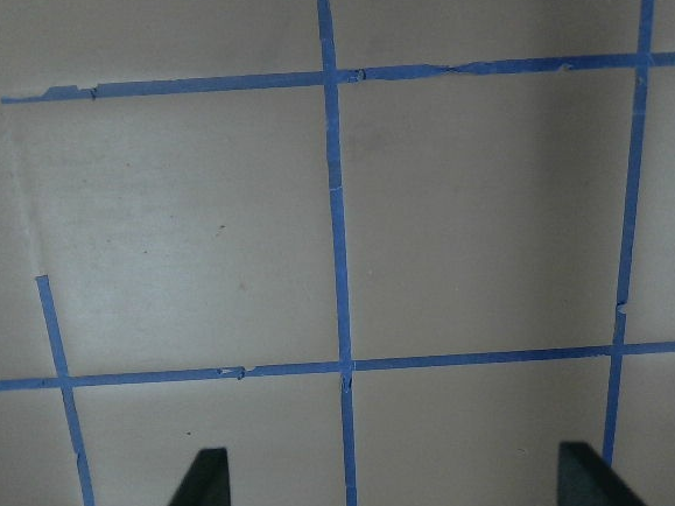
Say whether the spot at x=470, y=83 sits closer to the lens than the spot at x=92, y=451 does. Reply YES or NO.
YES

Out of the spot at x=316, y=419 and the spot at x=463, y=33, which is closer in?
spot at x=463, y=33

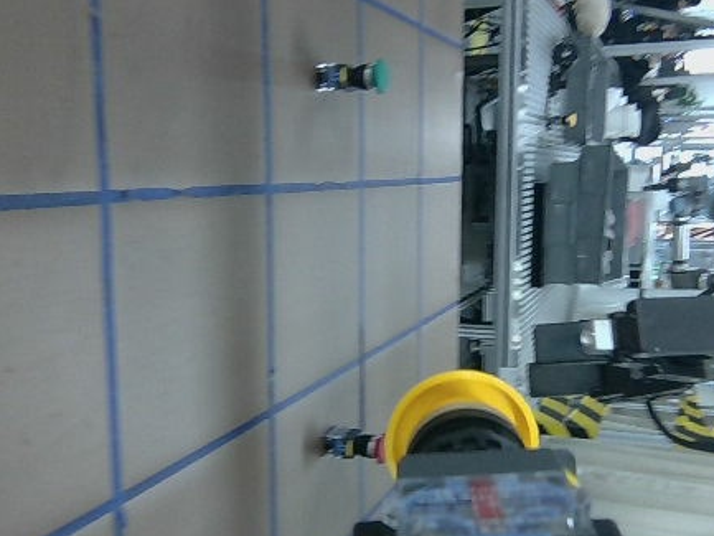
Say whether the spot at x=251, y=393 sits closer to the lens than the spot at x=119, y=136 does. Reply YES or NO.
NO

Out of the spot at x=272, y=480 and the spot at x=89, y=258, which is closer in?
spot at x=89, y=258

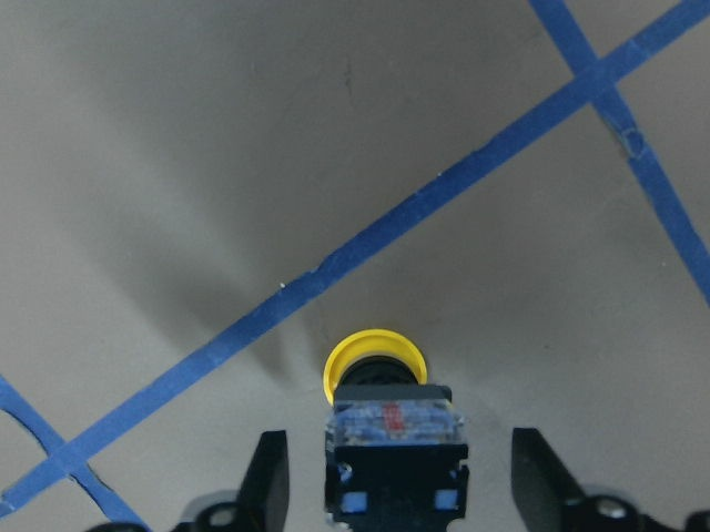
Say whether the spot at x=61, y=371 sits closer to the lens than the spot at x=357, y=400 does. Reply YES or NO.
NO

